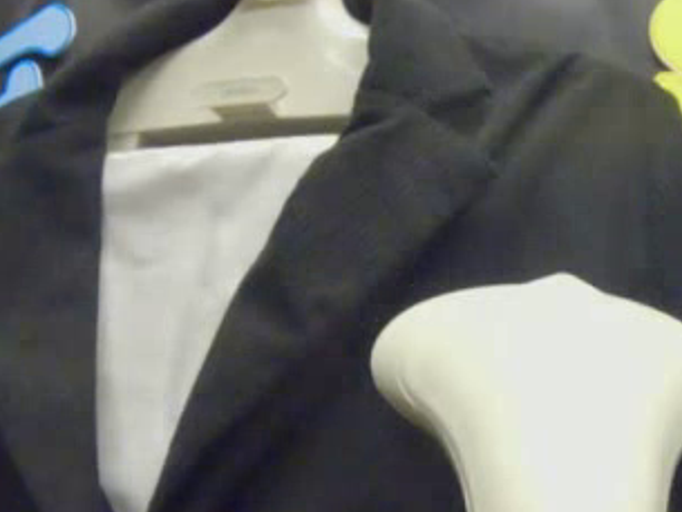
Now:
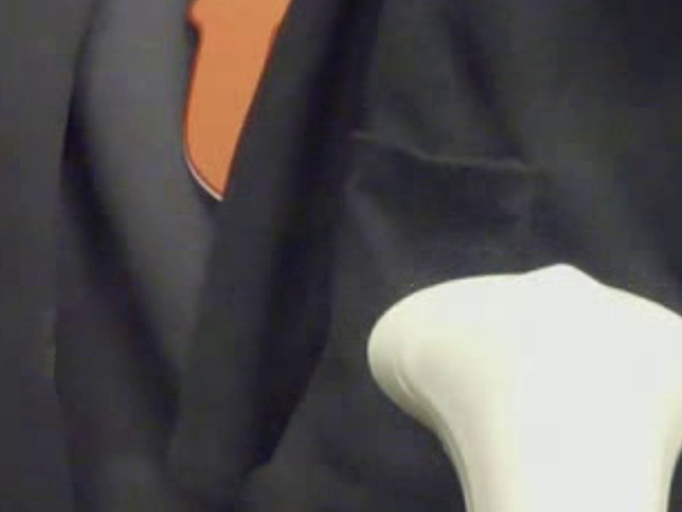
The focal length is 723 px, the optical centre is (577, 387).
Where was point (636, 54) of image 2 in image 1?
out of view
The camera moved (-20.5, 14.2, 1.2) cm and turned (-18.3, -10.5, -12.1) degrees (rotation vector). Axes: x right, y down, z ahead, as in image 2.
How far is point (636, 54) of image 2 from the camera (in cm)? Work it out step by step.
Match in image 1: out of view, so can't triangulate
Depth: about 25.1 cm
